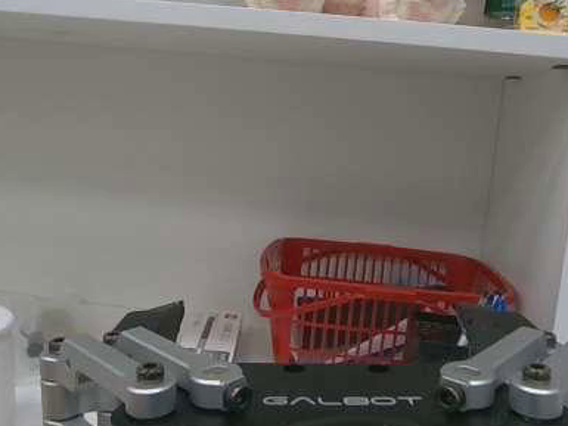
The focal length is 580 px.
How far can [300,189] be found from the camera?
69.9 centimetres

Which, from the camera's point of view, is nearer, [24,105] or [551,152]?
[551,152]

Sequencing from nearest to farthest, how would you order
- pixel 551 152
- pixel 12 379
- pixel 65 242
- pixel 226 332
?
pixel 12 379, pixel 551 152, pixel 226 332, pixel 65 242

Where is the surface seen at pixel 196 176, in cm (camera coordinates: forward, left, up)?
(70.7, 10.5, 4.5)

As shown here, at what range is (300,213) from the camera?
704 millimetres

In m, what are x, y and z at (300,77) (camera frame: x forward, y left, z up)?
(0.676, -0.020, 0.160)

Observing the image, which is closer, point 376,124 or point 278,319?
point 278,319

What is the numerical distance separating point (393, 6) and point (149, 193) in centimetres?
38.4

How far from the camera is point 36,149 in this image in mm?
720

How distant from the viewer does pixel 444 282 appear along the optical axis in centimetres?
68.6

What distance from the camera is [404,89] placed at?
0.668 meters

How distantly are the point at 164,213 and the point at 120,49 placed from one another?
205 mm

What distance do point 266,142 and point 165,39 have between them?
0.187m

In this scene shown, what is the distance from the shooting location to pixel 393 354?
550 millimetres

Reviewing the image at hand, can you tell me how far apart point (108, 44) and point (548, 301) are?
1.731 feet

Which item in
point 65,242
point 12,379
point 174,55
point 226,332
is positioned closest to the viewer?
point 12,379

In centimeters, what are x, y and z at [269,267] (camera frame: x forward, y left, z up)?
(59.0, 1.4, -5.5)

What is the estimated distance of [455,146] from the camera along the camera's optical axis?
0.675 m

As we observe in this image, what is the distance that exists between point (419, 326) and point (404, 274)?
0.681 ft

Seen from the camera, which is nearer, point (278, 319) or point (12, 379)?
point (12, 379)

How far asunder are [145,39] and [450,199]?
389 mm

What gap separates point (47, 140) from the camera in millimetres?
717

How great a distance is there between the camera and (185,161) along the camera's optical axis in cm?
70.6
